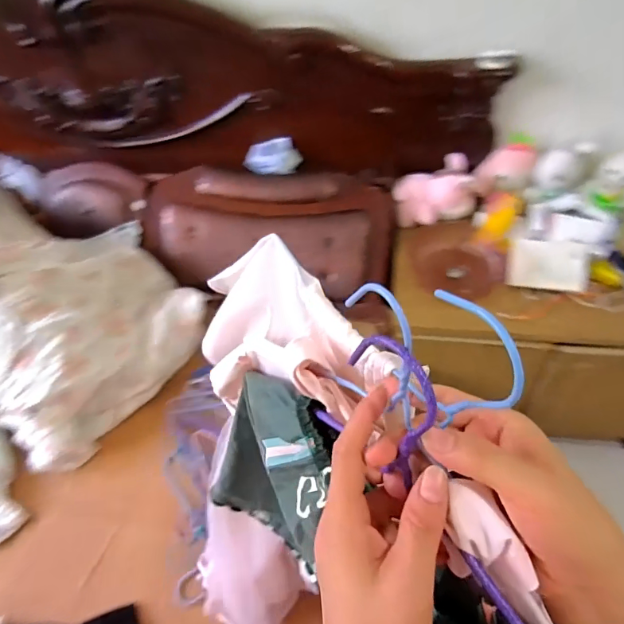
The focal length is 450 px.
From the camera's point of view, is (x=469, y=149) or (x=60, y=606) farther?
(x=469, y=149)

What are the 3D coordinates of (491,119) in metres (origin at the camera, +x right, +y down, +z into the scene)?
(0.469, -0.501, 1.155)

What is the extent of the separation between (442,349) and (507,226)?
394 millimetres

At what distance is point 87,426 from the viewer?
40.44 inches

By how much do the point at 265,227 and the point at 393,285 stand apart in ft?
1.349

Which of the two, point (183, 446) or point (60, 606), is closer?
point (60, 606)

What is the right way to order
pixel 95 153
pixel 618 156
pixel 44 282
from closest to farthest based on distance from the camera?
pixel 44 282 → pixel 618 156 → pixel 95 153

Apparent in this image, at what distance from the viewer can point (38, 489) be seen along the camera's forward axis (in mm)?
975

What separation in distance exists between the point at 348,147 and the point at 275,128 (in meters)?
0.208

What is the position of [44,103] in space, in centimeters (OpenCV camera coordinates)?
(-73.9, -57.9, 127.6)

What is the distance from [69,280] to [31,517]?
512mm

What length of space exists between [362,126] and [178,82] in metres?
0.509

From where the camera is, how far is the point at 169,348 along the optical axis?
1122 millimetres

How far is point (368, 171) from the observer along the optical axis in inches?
49.11

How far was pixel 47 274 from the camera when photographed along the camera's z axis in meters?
1.025

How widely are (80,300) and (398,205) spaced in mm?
841

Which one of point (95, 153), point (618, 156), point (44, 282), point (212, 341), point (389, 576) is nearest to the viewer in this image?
point (389, 576)

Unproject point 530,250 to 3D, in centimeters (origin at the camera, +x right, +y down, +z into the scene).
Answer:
(53.5, -15.1, 107.5)

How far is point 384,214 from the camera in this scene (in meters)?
1.228

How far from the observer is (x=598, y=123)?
1.092m

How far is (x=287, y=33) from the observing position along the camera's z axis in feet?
3.581

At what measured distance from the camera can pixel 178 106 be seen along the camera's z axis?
1.271m

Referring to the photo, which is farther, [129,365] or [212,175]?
[212,175]
